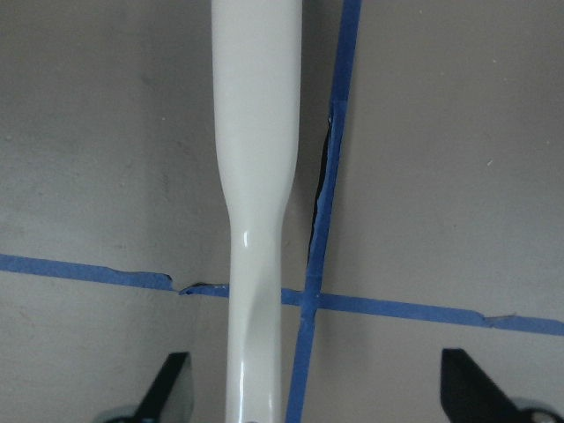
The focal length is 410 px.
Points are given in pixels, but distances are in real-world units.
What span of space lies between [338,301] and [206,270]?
82mm

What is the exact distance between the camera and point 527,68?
230mm

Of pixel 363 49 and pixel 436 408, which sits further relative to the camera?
pixel 436 408

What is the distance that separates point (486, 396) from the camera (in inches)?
4.47

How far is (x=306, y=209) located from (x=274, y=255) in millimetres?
63

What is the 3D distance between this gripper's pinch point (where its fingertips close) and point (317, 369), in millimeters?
105

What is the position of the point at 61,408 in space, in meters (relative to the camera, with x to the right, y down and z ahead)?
(-0.143, 0.126, 0.255)

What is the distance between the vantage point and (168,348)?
251 mm

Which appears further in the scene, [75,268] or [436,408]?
[436,408]

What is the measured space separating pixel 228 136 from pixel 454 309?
17.6cm

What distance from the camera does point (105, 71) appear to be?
0.736ft

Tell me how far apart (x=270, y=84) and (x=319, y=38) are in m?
0.067

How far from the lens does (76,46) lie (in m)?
0.222

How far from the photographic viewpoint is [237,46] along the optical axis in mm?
172

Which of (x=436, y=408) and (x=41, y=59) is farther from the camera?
(x=436, y=408)

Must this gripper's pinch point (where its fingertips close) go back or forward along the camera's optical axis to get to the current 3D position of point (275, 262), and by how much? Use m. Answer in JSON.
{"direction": "forward", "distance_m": 0.022}

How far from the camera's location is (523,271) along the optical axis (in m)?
0.249

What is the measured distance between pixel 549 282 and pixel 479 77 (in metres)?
0.133

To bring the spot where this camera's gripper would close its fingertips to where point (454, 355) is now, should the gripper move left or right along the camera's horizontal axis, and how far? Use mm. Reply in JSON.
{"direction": "right", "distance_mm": 46}

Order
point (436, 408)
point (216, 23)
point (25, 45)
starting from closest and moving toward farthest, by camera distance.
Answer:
point (216, 23), point (25, 45), point (436, 408)

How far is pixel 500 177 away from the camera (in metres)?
0.240

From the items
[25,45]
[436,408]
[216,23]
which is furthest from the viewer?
[436,408]

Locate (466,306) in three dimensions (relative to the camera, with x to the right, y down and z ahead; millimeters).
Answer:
(111, 60, 252)

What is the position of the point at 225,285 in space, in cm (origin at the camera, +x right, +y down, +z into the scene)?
(-3.7, 4.6, 24.5)

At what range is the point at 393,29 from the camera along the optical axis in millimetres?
225

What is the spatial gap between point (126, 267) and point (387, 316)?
16.1cm

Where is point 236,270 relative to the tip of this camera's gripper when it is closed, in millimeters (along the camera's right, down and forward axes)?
(-33, -33, 20)
